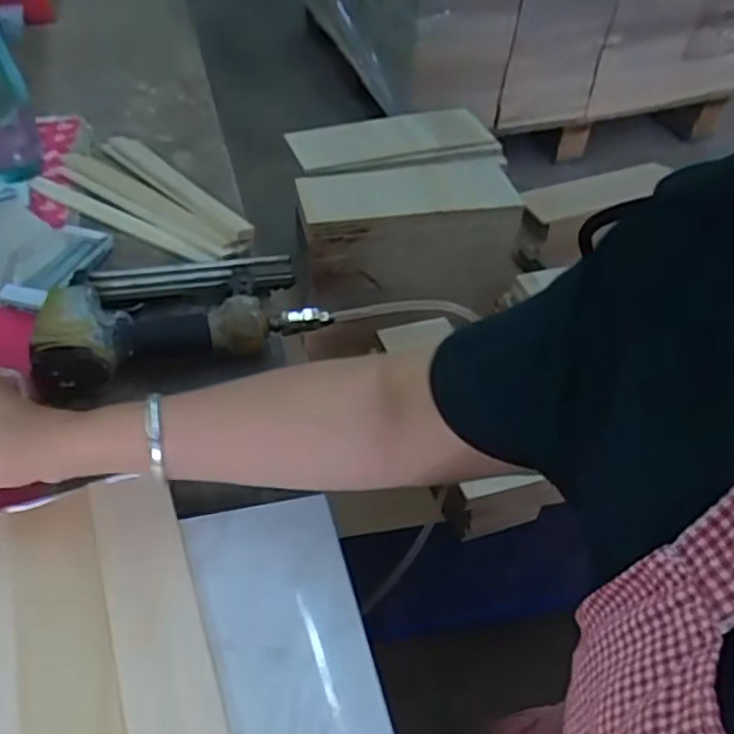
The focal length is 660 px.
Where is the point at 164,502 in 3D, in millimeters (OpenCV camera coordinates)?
(-140, 94, 439)

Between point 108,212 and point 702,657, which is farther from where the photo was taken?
point 108,212

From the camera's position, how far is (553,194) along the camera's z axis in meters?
1.07

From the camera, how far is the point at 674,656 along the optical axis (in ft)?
0.73

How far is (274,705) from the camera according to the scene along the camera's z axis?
0.39m

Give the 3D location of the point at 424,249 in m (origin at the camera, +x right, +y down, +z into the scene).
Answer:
(0.073, -0.155, 0.914)

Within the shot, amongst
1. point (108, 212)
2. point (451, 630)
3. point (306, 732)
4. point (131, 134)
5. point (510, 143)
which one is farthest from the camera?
point (510, 143)

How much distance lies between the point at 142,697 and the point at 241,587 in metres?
0.09

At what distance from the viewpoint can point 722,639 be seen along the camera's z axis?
0.698ft

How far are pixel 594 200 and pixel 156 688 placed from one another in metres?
0.93

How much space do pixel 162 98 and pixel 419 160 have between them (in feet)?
1.25

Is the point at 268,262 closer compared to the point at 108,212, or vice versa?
the point at 268,262

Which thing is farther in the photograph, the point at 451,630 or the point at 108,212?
the point at 451,630

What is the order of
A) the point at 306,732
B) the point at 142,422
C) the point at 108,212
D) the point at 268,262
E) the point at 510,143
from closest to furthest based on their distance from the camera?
the point at 306,732 → the point at 142,422 → the point at 268,262 → the point at 108,212 → the point at 510,143

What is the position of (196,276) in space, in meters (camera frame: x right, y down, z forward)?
(-0.168, -0.087, 0.640)

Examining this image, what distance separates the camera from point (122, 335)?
545 mm

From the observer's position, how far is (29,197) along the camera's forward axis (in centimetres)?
74.4

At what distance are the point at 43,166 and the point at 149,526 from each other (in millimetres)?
588

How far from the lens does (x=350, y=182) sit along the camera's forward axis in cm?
92.7

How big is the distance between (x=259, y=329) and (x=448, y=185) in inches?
20.22

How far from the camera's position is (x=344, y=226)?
2.772ft

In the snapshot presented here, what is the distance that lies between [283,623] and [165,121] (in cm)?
73.6

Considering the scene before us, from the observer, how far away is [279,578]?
43.5 centimetres
